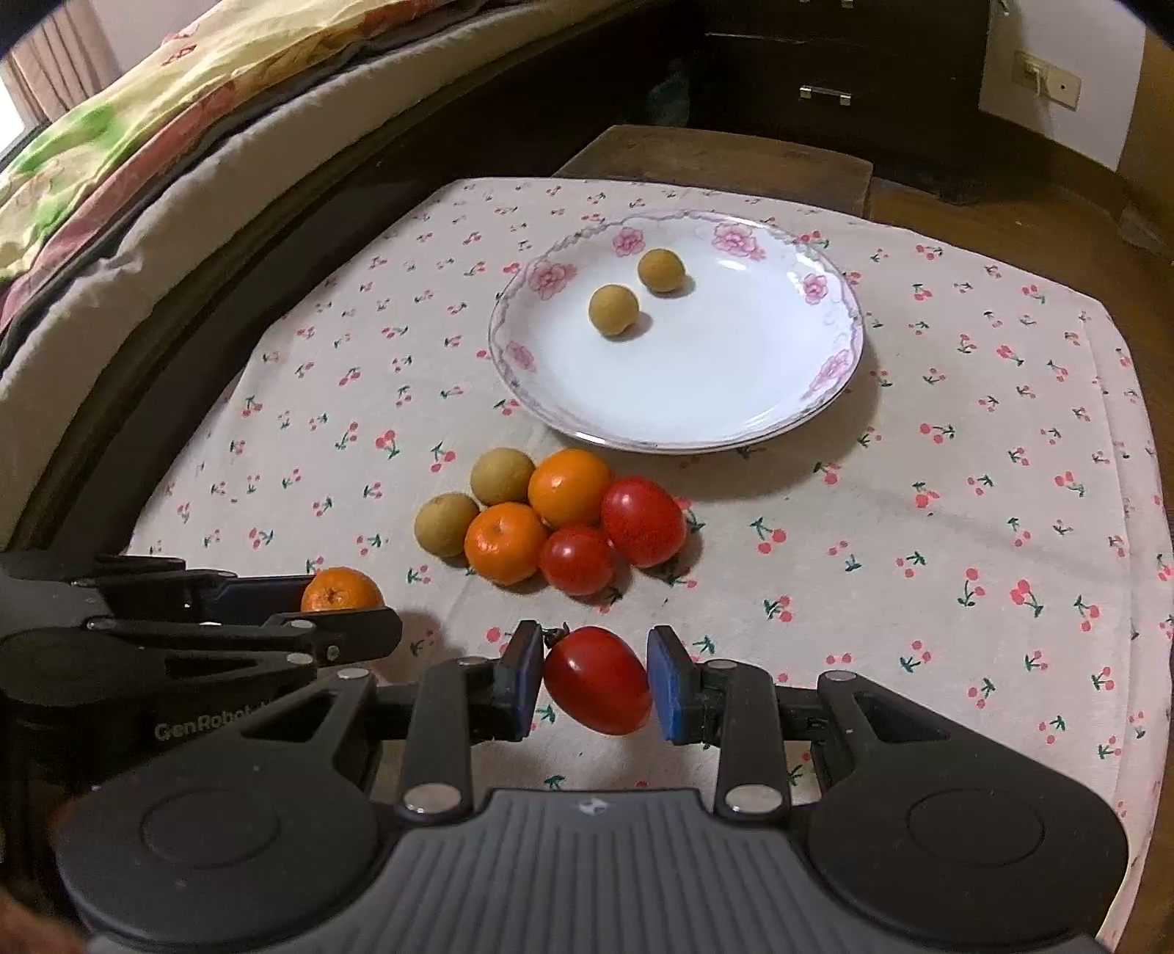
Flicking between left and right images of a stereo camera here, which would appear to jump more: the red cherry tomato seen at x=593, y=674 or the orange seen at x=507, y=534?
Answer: the red cherry tomato
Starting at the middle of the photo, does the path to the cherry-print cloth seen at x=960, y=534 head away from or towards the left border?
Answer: away from
